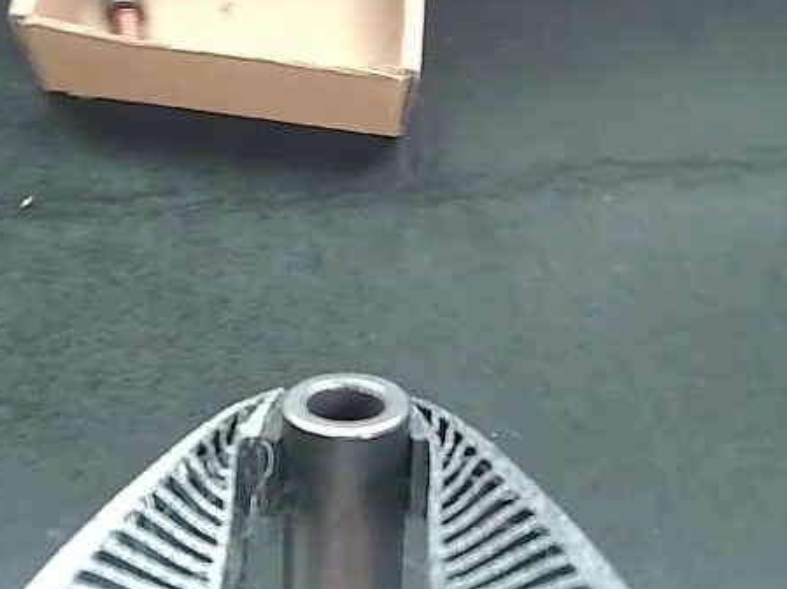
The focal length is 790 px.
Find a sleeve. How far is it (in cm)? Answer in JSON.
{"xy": [342, 505], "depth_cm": 11.9}
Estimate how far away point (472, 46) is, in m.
0.39
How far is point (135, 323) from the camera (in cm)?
30.2
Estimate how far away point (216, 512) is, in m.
0.10
